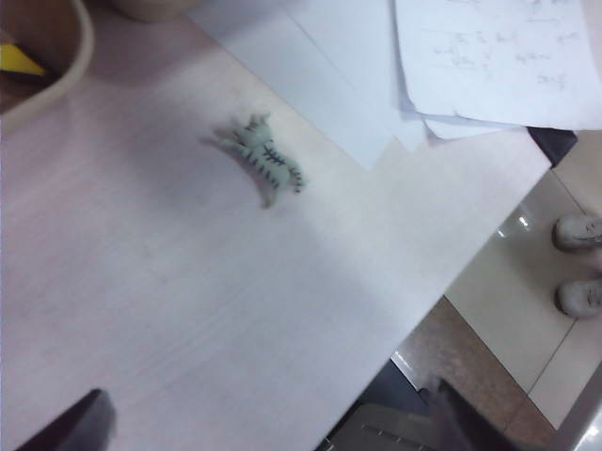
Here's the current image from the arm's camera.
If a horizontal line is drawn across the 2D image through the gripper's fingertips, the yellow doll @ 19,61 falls above it.
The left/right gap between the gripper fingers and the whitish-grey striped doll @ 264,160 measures 0.020 m left.
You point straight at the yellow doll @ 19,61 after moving 0.145 m left and 0.047 m up.
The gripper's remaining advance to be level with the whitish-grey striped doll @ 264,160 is 0.188 m.
